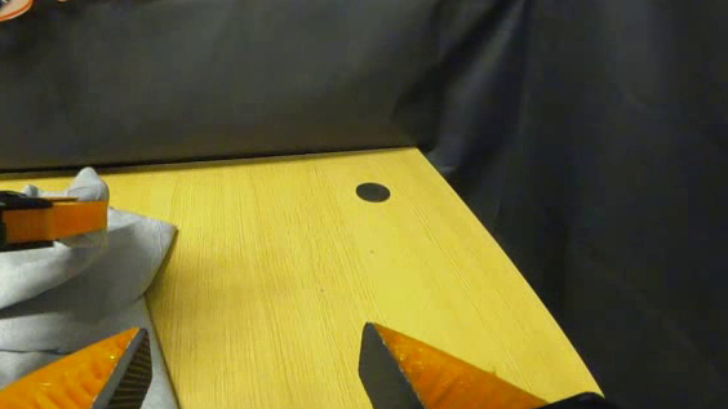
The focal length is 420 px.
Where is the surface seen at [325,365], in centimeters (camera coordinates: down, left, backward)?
(17.3, 2.7, -36.6)

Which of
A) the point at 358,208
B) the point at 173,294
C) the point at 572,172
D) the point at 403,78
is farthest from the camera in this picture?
the point at 572,172

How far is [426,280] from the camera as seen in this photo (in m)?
0.508

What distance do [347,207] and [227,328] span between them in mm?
285

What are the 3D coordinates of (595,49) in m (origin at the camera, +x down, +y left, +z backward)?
(-0.324, -0.495, -0.693)

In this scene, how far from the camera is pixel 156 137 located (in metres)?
0.595

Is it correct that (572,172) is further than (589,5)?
Yes

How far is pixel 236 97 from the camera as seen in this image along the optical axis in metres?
0.613

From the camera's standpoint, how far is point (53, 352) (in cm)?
29.7

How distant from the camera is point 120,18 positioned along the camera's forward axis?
0.462 m

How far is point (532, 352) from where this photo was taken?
0.427 m

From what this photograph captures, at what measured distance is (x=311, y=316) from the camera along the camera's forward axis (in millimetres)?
416

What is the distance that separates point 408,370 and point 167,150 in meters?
0.619

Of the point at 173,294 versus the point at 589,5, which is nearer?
the point at 173,294

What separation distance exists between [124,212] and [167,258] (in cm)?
11.6

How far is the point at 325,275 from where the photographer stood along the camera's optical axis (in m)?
0.474

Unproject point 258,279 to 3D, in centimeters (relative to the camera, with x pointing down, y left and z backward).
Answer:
(9.8, 11.5, -45.2)

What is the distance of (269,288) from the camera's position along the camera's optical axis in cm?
44.2

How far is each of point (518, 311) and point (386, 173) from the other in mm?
354

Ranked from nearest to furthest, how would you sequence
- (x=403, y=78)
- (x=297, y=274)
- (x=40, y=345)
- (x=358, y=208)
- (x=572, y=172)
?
1. (x=40, y=345)
2. (x=297, y=274)
3. (x=358, y=208)
4. (x=403, y=78)
5. (x=572, y=172)

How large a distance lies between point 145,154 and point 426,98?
0.533 meters

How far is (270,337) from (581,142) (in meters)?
0.758

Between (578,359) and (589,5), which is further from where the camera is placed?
(589,5)
